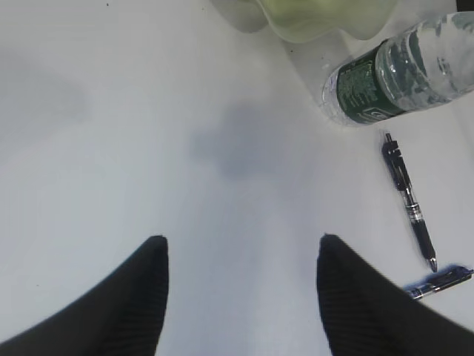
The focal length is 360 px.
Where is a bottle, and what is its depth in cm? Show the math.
Position in the image: (420, 70)
Opposite edges: (391, 38), (413, 110)
Apparent size = √((413 − 391)² + (110 − 38)²) = 75 px
Real size ≈ 5.5 cm
Depth = focal length × real size / apparent size = 360 × 5.5 / 75 = 26.4 cm
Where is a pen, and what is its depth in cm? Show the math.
Position in the image: (390, 151)
Opposite edges: (385, 136), (432, 271)
Apparent size = √((432 − 385)² + (271 − 136)²) = 143 px
Real size ≈ 14.4 cm
Depth = focal length × real size / apparent size = 360 × 14.4 / 143 = 36.3 cm
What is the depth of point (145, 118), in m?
0.295
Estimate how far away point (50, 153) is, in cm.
27.1
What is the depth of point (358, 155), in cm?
35.7
